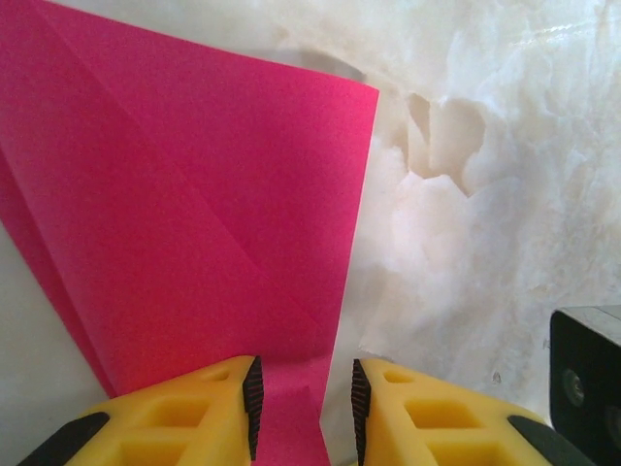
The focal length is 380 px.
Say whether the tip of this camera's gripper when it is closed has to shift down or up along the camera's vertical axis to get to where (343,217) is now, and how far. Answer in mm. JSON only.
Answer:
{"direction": "up", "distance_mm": 39}

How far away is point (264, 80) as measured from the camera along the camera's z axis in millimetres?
72

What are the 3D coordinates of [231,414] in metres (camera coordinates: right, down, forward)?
(-0.013, 0.031, 0.067)

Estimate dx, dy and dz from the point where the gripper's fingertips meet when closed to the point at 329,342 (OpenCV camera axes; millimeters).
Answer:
(6, -6, 8)

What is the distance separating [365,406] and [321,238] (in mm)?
38

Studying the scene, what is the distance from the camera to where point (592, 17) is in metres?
0.149

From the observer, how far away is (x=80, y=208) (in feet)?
0.202

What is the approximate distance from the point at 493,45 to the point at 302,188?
0.085m

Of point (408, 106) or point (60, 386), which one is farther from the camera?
point (408, 106)

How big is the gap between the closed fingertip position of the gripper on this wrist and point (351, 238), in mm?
36

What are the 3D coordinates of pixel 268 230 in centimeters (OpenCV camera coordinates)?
(-0.8, -0.1, 8.1)

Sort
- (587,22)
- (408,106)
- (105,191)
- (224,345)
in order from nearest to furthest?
(105,191)
(224,345)
(408,106)
(587,22)

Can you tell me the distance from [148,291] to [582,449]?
4.83 inches

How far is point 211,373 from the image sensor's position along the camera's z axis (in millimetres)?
80

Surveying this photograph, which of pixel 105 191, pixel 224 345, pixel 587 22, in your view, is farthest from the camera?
pixel 587 22

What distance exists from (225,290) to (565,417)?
109 mm

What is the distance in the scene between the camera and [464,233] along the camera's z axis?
0.135m

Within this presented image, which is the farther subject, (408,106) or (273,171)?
(408,106)

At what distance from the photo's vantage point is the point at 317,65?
84 millimetres

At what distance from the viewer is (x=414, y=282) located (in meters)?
0.125

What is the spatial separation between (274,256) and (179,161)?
0.093 ft

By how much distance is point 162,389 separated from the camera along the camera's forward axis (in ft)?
0.240

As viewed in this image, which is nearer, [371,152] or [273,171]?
[273,171]

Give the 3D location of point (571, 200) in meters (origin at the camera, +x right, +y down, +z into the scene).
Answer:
(0.129, -0.017, 0.182)

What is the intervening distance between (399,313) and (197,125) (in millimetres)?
88

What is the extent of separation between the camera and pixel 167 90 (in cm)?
6.4

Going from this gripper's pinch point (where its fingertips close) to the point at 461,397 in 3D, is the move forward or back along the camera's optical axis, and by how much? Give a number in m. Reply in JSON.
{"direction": "back", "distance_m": 0.023}
